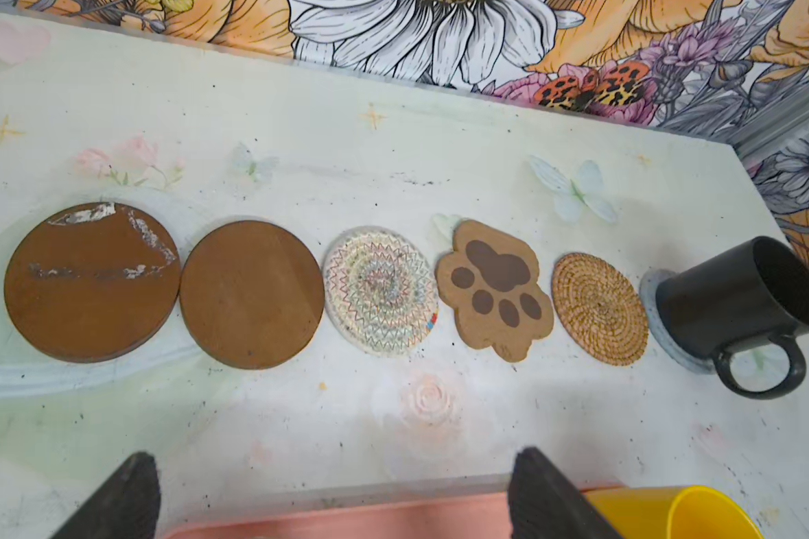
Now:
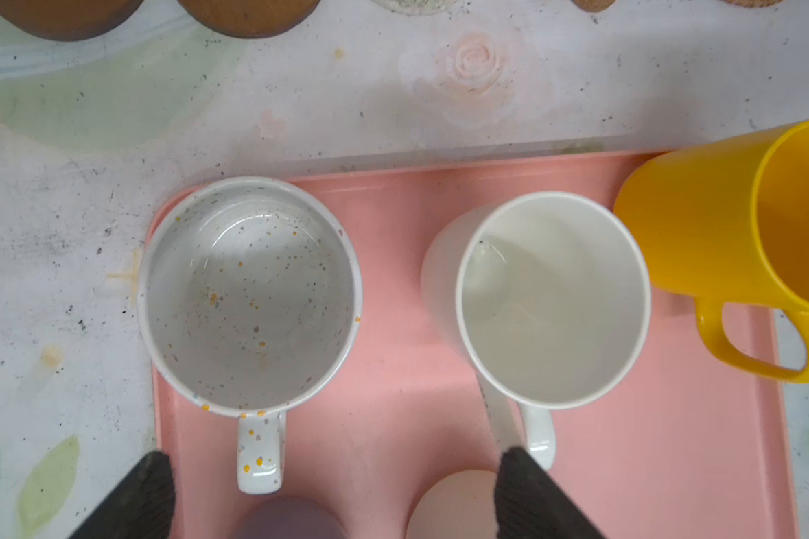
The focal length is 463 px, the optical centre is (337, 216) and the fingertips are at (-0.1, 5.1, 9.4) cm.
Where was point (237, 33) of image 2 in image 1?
[240, 365]
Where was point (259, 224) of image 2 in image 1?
out of view
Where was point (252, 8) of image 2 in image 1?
[256, 346]
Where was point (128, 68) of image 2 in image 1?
[133, 392]
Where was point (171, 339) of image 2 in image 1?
out of view
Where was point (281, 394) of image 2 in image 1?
out of view
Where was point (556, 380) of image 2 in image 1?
out of view
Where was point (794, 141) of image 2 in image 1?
[686, 502]
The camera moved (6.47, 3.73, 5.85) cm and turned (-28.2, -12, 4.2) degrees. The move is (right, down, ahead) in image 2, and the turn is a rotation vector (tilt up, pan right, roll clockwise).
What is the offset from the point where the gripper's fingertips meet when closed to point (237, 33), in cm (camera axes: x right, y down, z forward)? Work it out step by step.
Same point in image 1: (240, 365)
Lens distortion: small
With the camera's turn undone = (240, 365) rotated by (28.2, 12, -4.2) degrees = (344, 133)
Shift in x = 344 - 237 = 107 px
Pixels from centre = 344 - 337 = 7 px
Depth = (focal length · move right - pixels from centre · move ahead) / shift = (463 · 6.47 - 7 · 5.85) / 107 = (2995.61 - 40.95) / 107 = 2954.66 / 107 = 27.6 cm
Right of the camera ≈ -5.9 cm
Down from the camera ≈ -10.3 cm
Offset = (right, down, depth) - fingertips = (-5.9, -10.3, 27.6) - (-0.1, 5.1, 9.4) = (-5.8, -15.4, 18.2) cm
Between the fingers? no
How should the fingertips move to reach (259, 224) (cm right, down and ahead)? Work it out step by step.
Same point in image 1: out of view, so can't triangulate
Depth by eye ≈ 27.2 cm
Right of the camera = (x - centre x) · depth / focal length = (259 - 337) · 27.2 / 463 = -4.6 cm
Down from the camera = (y - centre y) · depth / focal length = (224 - 216) · 27.2 / 463 = 0.5 cm
Offset = (right, down, depth) - fingertips = (-4.6, 0.5, 27.2) - (-0.1, 5.1, 9.4) = (-4.5, -4.6, 17.8) cm
Between the fingers? no
